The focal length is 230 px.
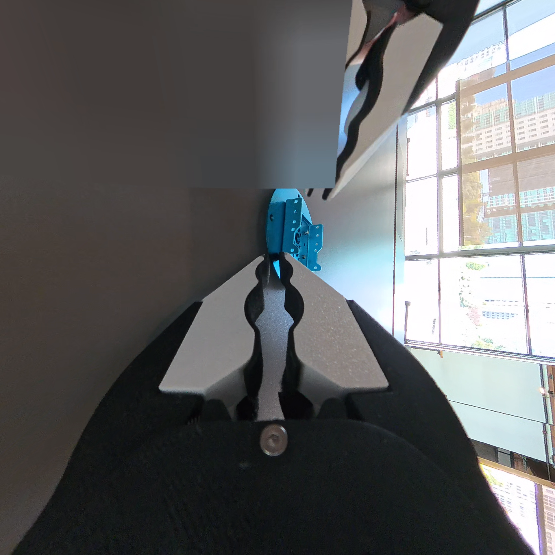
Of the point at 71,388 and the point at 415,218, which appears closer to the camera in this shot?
the point at 71,388

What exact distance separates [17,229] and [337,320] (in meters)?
0.102

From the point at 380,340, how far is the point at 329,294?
1.11 inches

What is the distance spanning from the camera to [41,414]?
6.9 centimetres

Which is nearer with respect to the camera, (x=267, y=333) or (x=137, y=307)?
(x=137, y=307)

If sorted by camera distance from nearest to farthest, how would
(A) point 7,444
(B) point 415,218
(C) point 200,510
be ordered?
(C) point 200,510, (A) point 7,444, (B) point 415,218

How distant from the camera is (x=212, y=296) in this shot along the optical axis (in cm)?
9.9

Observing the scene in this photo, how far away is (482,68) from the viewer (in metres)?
3.334

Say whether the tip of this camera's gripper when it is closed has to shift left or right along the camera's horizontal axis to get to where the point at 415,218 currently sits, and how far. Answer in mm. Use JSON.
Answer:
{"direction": "right", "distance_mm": 2056}

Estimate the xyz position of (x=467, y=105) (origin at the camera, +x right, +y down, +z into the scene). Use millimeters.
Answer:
(2732, -2466, 3342)

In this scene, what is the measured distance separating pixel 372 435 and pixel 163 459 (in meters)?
0.044

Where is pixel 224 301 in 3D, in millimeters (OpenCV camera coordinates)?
(-22, 10, 96)

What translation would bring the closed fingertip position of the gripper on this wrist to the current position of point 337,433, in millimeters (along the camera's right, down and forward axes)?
(15, 47, -102)

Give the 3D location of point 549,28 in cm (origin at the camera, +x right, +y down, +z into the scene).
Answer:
(346.5, -316.8, 296.2)

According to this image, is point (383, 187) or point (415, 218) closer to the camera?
point (383, 187)

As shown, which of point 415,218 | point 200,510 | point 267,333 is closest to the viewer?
point 200,510

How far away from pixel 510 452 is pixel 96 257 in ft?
13.517

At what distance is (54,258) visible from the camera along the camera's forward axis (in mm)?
72

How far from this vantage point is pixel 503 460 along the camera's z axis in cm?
261.8

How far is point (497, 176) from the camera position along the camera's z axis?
9.833 ft

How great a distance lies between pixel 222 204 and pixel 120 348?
0.270 ft

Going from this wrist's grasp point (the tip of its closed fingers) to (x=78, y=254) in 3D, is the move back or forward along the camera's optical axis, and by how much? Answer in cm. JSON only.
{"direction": "back", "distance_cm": 7.7}

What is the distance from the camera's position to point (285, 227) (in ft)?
0.513

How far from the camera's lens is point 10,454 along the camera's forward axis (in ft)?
0.210

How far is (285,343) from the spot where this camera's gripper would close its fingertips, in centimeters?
6.6

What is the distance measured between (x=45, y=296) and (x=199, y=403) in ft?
0.188

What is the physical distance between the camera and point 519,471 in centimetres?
233.7
